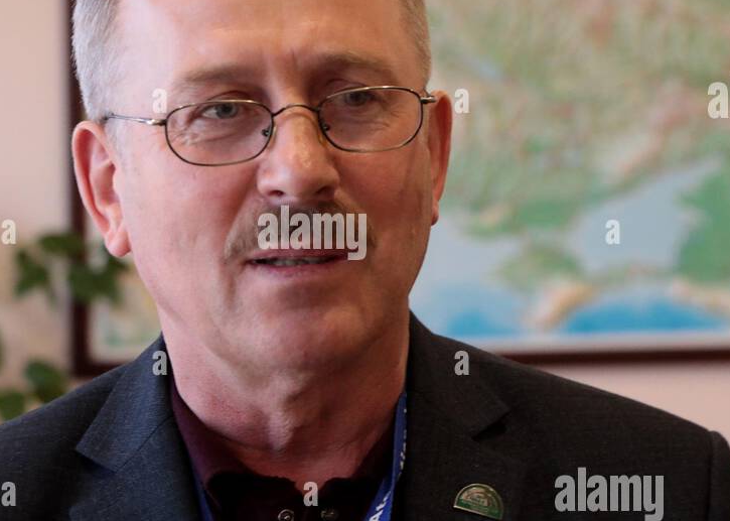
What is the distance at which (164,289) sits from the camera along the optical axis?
1121 mm

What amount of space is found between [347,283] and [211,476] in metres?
0.22

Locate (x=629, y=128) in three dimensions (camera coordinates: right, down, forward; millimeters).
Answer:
(579, -288, 2708)

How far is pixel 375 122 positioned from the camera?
3.55 ft

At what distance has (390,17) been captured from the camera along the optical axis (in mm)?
1130

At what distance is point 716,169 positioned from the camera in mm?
2701

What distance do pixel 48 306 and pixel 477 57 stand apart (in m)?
1.08

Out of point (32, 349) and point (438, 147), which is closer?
point (438, 147)

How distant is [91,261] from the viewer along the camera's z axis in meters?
2.58

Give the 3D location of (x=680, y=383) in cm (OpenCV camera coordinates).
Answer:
(68, 27, 268)

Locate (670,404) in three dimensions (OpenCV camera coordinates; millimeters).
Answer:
(662, 314, 2685)

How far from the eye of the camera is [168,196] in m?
1.10

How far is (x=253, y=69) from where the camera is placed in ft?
3.44

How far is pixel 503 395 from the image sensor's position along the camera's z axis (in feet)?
4.00

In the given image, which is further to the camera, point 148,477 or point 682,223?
point 682,223

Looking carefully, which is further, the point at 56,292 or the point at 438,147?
the point at 56,292

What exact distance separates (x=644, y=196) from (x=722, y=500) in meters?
1.61

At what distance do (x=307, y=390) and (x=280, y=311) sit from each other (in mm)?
86

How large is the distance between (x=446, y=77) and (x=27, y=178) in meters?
0.93

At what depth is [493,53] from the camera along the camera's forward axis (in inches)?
106

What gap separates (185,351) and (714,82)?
187cm
